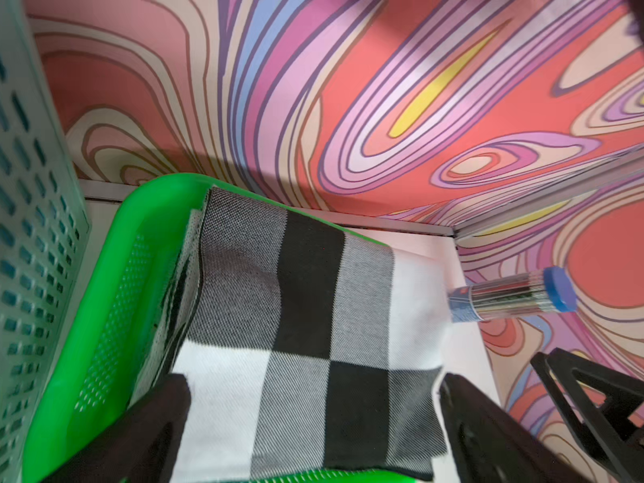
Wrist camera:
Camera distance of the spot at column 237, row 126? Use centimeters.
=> I'd estimate 29.3 cm.
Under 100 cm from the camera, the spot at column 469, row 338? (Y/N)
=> Y
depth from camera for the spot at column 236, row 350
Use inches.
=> Depth: 8.8 in.
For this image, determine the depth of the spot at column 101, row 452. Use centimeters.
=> Estimated at 6.1 cm.
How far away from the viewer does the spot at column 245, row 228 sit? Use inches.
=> Roughly 10.1 in from the viewpoint.
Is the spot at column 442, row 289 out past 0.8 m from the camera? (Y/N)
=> N
